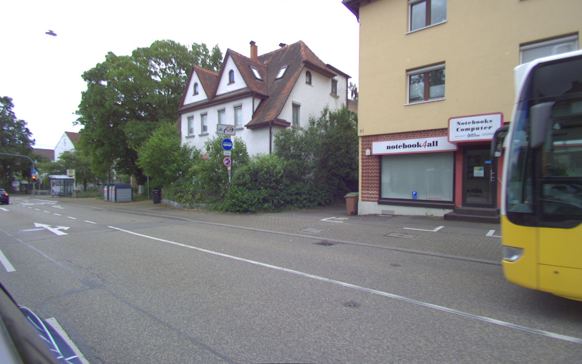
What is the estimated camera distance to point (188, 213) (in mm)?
16867

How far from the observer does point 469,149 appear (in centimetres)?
1092

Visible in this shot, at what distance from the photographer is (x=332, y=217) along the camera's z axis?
46.0 ft

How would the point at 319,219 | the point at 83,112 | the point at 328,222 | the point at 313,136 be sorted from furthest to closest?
the point at 83,112 > the point at 313,136 > the point at 319,219 > the point at 328,222

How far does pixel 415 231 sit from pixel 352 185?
13.3 meters

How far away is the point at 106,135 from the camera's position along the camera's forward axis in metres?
28.5

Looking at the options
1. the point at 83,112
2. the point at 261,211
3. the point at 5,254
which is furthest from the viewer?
the point at 83,112

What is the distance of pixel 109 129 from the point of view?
32.6 meters

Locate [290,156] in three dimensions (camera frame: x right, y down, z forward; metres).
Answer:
(0.23, -1.29, 16.19)

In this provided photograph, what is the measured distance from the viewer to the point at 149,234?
33.2 feet

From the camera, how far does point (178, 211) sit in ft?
59.1

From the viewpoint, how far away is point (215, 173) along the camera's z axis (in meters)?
16.1

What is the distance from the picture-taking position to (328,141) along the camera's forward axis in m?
19.5

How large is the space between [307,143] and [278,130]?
202 cm

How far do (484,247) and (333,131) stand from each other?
41.7 ft

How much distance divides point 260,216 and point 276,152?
444 centimetres

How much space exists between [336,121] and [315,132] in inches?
81.7

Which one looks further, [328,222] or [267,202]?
[267,202]

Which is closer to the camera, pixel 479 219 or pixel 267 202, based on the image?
pixel 479 219

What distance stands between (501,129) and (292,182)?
999 cm

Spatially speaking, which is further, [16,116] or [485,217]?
[16,116]

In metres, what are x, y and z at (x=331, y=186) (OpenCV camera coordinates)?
(2.93, 0.32, 19.52)

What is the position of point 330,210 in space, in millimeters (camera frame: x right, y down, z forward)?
(2740, 1746, 18714)
